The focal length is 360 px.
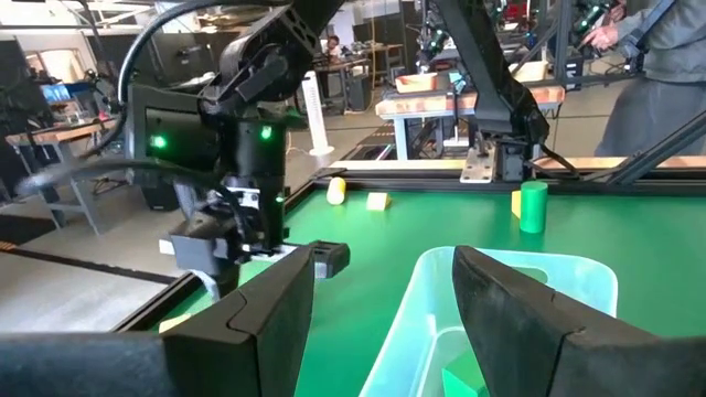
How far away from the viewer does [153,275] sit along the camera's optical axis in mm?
2210

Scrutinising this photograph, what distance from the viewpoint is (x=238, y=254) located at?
0.919 feet

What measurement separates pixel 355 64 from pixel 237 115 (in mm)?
5237

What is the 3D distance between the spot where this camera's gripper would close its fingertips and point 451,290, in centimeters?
22.5

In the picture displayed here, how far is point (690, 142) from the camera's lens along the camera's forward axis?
1.505 feet

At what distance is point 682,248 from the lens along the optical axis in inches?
15.13

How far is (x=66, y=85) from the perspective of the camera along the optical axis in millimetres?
3132

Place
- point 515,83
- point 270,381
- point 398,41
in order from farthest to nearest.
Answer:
point 398,41 > point 515,83 > point 270,381

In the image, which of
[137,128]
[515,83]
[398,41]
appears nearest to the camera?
[137,128]

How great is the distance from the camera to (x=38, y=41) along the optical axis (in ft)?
10.24

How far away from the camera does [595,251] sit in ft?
1.32

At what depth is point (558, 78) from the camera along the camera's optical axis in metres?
1.48

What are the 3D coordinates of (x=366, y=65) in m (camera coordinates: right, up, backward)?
(0.167, 1.985, -5.215)

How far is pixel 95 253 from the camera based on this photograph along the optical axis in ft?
8.60

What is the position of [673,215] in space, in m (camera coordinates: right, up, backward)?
(0.401, -0.018, -0.445)

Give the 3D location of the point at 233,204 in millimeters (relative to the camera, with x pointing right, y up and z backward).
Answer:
(-101, -3, -296)

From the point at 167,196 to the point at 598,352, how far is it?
11.613 ft

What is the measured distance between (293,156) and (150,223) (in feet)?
5.26

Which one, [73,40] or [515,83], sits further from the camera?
[73,40]

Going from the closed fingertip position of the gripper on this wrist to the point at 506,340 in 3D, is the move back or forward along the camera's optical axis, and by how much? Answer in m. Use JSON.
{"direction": "back", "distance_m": 0.033}

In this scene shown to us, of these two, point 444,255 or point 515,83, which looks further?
point 515,83

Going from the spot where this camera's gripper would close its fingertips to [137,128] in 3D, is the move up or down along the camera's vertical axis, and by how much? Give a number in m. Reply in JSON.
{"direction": "up", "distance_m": 0.071}

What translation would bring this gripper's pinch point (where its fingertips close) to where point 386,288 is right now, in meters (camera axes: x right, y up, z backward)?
(0.025, -0.078, -0.288)

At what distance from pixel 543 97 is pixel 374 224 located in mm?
1195

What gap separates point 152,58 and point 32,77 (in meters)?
0.97

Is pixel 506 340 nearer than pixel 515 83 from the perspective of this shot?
Yes

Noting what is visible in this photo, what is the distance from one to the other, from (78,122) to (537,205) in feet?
11.78
